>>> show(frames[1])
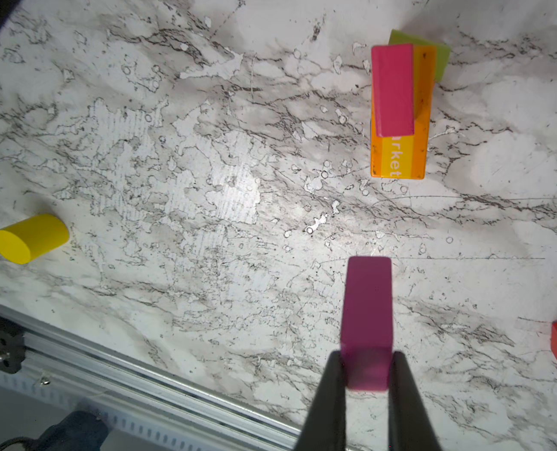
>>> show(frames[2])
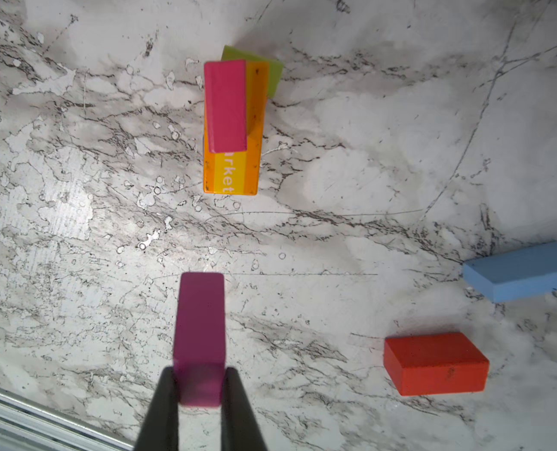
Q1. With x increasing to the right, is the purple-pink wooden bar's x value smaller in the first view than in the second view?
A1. no

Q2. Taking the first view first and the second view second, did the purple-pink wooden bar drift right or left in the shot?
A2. left

